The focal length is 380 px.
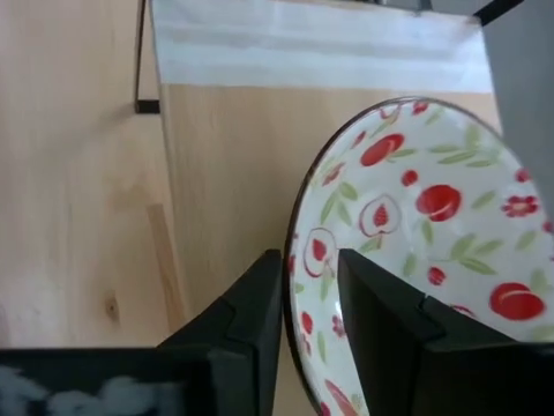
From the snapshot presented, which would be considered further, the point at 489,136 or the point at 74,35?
the point at 74,35

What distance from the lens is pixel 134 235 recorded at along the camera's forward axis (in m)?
0.275

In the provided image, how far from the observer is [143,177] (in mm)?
283

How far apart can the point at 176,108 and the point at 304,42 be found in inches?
2.80

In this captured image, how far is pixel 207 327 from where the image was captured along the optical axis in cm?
6.3

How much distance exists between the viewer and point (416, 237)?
158 millimetres

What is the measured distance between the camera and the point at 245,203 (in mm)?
157

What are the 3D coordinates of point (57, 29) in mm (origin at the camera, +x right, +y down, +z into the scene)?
(-161, -131, 274)

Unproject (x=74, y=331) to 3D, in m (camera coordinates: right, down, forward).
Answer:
(-0.137, 0.083, 0.253)

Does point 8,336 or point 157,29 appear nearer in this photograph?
point 157,29

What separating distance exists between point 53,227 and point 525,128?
1.944 meters

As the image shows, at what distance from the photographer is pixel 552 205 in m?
1.657

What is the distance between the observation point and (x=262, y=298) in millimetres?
75

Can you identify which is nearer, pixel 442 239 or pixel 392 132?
pixel 392 132

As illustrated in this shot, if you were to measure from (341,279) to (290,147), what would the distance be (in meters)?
0.082

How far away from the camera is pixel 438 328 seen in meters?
0.062

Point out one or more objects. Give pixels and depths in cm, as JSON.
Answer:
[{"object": "patterned bowl", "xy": [434, 231], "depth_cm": 15.8}]

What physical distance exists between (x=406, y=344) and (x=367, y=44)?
6.72 inches
